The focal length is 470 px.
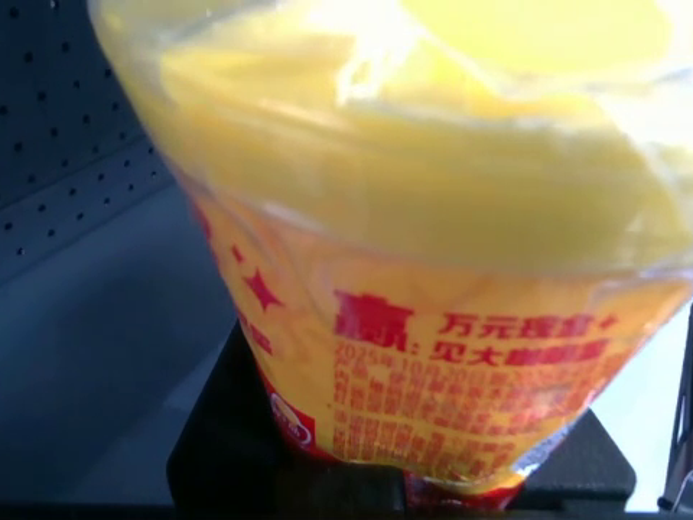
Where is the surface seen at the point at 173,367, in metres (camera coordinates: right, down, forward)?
(-0.111, 0.069, 0.304)

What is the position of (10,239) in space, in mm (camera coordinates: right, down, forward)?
(-223, -14, 311)

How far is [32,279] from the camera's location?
1.084 ft

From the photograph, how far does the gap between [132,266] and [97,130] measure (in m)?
0.101

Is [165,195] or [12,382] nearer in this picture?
[12,382]

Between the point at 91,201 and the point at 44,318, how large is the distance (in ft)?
0.317

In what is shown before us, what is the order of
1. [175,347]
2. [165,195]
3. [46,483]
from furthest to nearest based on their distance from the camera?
[165,195] > [175,347] > [46,483]

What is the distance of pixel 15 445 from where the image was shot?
25.2 cm

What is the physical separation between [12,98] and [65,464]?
0.682 ft

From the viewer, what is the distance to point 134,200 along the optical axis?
402 mm

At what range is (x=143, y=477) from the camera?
0.825 feet

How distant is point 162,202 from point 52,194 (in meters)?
0.102

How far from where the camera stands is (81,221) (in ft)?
1.173

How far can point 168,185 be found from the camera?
43.3cm

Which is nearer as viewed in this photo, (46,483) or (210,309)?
(46,483)

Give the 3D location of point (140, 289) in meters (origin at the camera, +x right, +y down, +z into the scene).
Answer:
(-0.150, 0.021, 0.345)

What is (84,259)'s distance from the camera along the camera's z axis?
353 mm

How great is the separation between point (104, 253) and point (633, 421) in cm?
53.1

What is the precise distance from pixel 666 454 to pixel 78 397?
528 mm

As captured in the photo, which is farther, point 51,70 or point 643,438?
point 643,438

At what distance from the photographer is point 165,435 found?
27.1 centimetres

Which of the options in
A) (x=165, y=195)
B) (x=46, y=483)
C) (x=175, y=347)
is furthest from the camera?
(x=165, y=195)

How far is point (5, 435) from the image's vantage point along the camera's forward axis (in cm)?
25.5
